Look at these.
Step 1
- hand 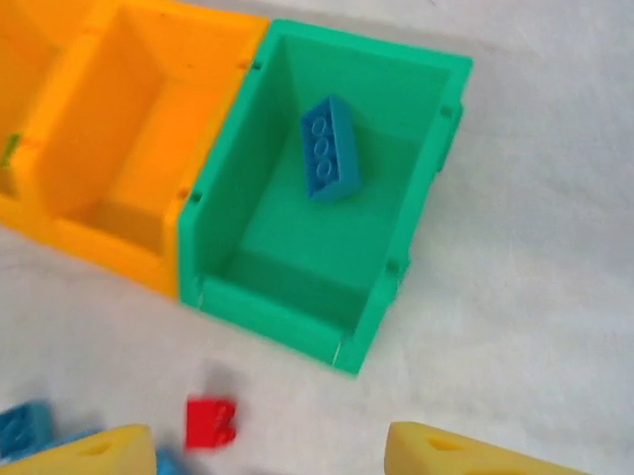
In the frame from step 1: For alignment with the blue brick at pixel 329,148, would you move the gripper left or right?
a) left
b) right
b) right
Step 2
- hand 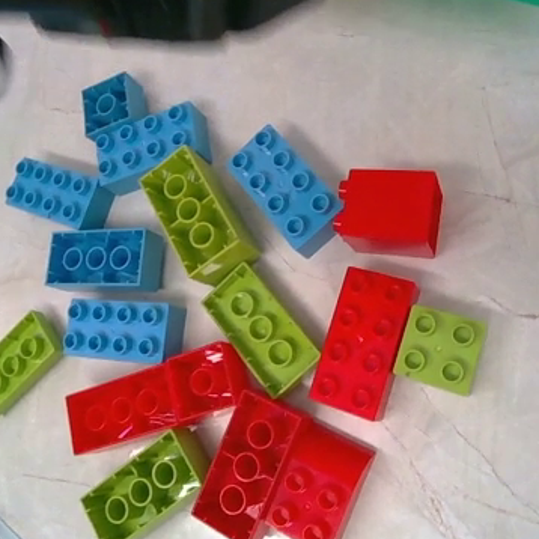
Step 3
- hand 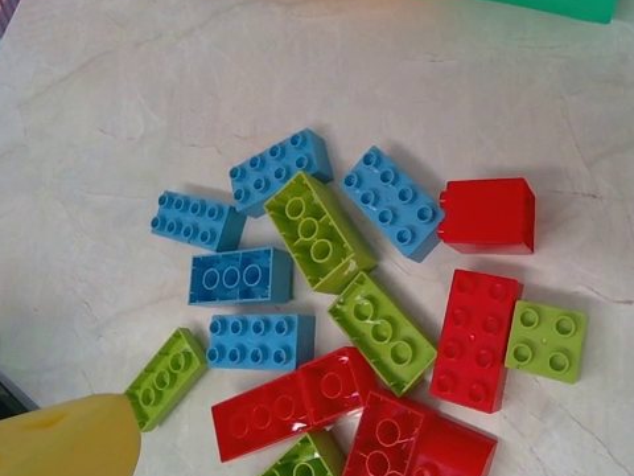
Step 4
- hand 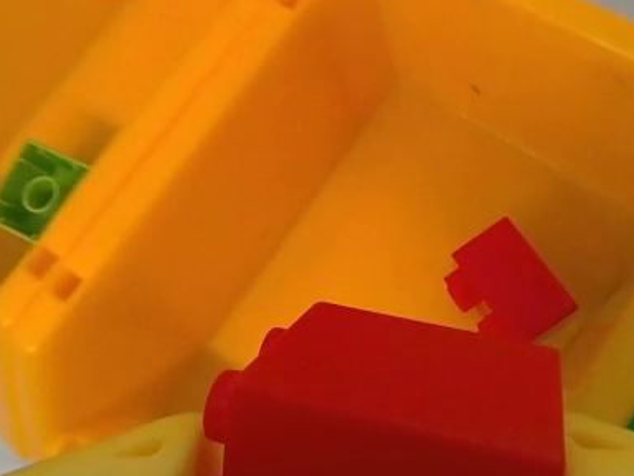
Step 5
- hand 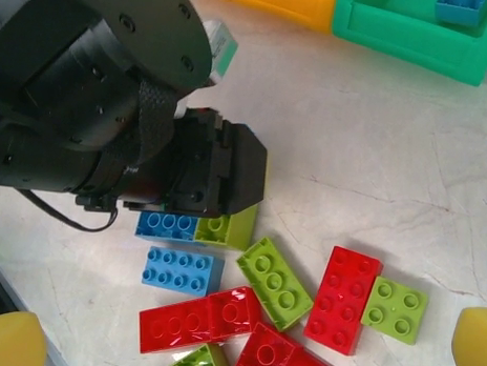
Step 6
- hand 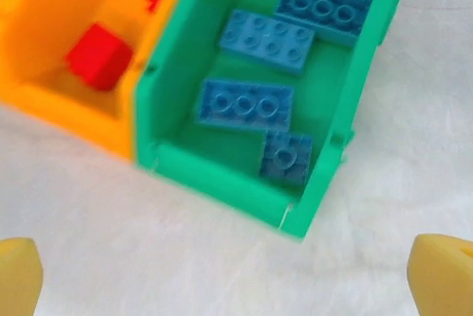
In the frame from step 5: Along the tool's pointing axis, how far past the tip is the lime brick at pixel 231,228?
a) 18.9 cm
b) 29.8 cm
a) 18.9 cm
